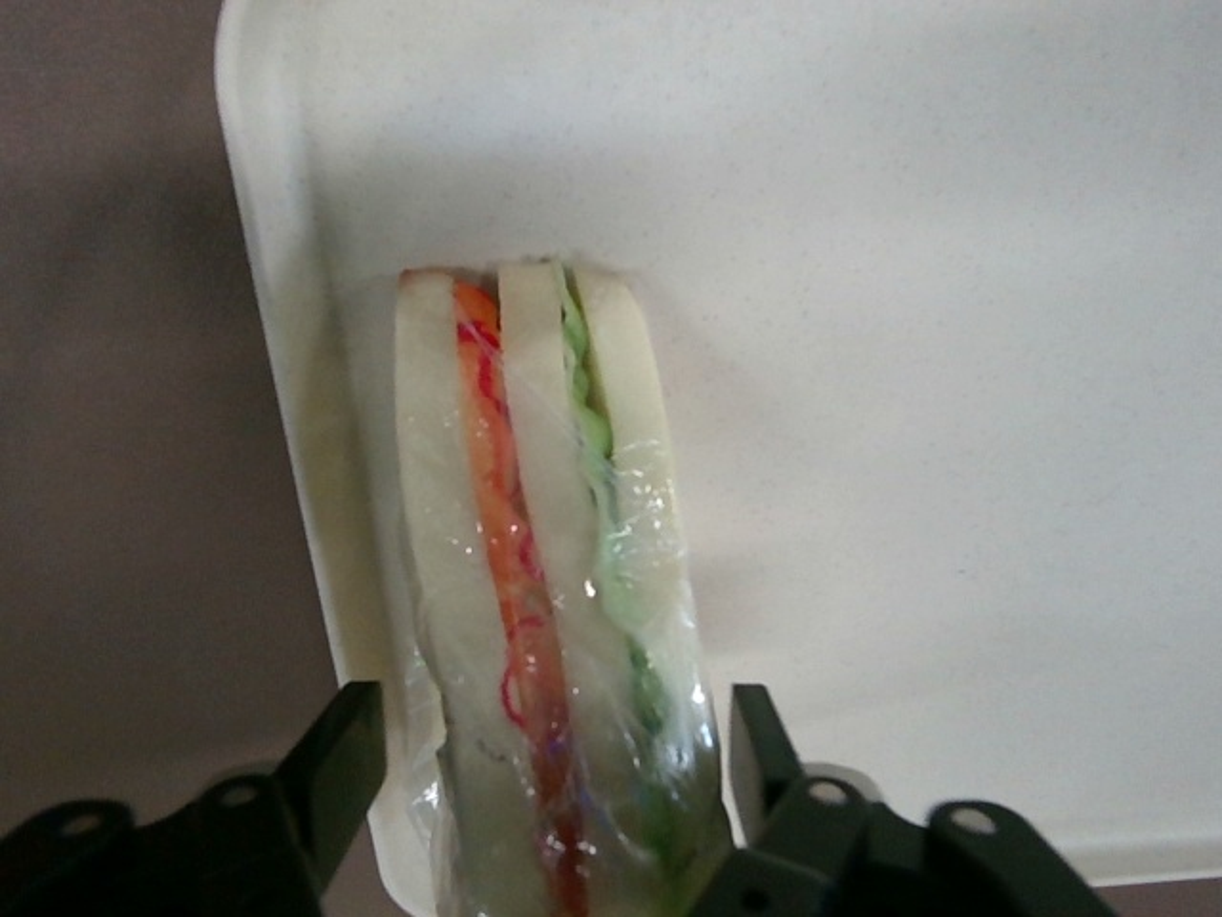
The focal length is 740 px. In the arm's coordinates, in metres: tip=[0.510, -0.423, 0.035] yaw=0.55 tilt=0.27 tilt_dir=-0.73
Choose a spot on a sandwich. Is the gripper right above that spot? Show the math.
Sandwich: at (554, 616)
Where the gripper would land: (558, 613)
Offset right in the image ≈ 0.000 m
Offset up in the image ≈ 0.041 m
Image right, in the arm's axes = (cos(yaw), sin(yaw)) = (cos(0.55), sin(0.55)) = (0.853, 0.523)
Image up, in the arm's axes = (-sin(yaw), cos(yaw)) = (-0.523, 0.853)
Move = offset right × image right + offset up × image up = 0.000 × (0.853, 0.523) + 0.041 × (-0.523, 0.853) = (-0.021, 0.035) m
Goal = tip + move = (0.510, -0.423) + (-0.021, 0.035) = (0.489, -0.388) m
Distance to move = √((-0.021)² + 0.035²) = 0.041 m
Lined up (within 0.02 m)? 0.041 ≥ 0.02, so no
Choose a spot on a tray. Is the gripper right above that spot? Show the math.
Tray: at (913, 234)
Where the gripper would land: (558, 613)
Offset right in the image ≈ 0.080 m
Offset up in the image ≈ 0.095 m
Image right, in the arm's axes = (cos(yaw), sin(yaw)) = (cos(0.55), sin(0.55)) = (0.853, 0.523)
Image up, in the arm's axes = (-sin(yaw), cos(yaw)) = (-0.523, 0.853)
Move = offset right × image right + offset up × image up = 0.080 × (0.853, 0.523) + 0.095 × (-0.523, 0.853) = (0.019, 0.123) m
Goal = tip + move = (0.510, -0.423) + (0.019, 0.123) = (0.529, -0.300) m
Distance to move = √(0.019² + 0.123²) = 0.124 m
Lined up (within 0.02 m)? 0.124 ≥ 0.02, so no
